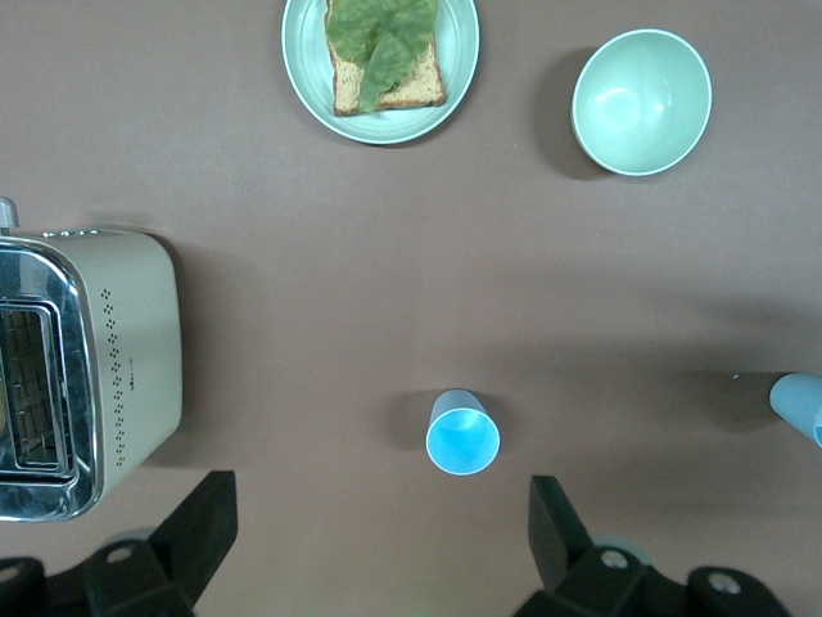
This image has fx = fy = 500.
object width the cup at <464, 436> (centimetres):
7.9
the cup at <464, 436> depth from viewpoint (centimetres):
57.4
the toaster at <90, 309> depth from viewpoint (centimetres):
40.9
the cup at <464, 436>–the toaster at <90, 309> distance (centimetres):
39.3
